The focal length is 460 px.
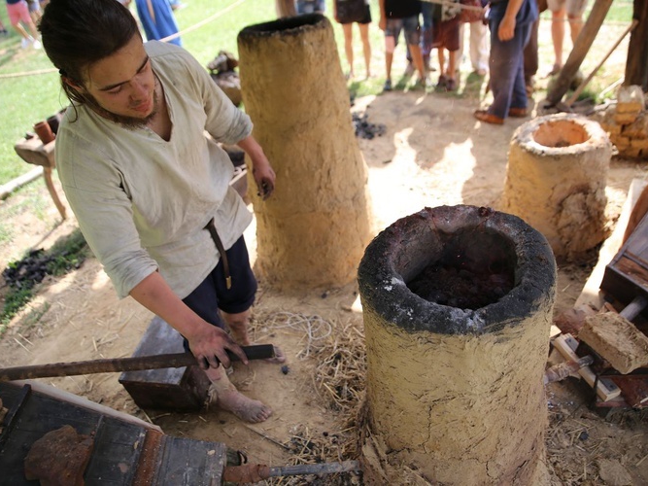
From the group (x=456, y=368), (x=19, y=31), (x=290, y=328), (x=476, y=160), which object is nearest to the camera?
(x=456, y=368)

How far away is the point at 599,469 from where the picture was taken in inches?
94.6

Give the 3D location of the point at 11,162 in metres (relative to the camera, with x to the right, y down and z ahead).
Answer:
(-4.64, -1.19, 7.01)

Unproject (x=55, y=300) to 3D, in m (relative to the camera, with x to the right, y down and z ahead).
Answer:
(-2.55, 0.55, 4.48)

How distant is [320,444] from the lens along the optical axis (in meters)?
2.73

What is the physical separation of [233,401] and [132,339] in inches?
54.2

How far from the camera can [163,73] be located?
1.99 m

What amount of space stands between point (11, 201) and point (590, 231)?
6645 mm

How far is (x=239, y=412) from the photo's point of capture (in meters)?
2.95

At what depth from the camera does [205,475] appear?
2.05 metres

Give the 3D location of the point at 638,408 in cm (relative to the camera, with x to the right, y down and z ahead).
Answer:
(181, 95, 261)

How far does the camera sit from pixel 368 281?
1.69m

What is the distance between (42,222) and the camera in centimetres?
563

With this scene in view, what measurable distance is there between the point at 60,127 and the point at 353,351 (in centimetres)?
227

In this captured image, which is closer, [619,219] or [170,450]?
[170,450]

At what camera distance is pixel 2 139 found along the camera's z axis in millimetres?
7805

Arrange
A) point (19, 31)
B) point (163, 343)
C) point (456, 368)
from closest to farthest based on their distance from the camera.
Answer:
point (456, 368)
point (163, 343)
point (19, 31)

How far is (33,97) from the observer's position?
9310 mm

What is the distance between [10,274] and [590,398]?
5.27m

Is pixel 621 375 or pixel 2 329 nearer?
pixel 621 375

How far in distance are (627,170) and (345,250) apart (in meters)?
3.27

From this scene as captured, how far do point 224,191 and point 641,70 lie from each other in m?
5.12
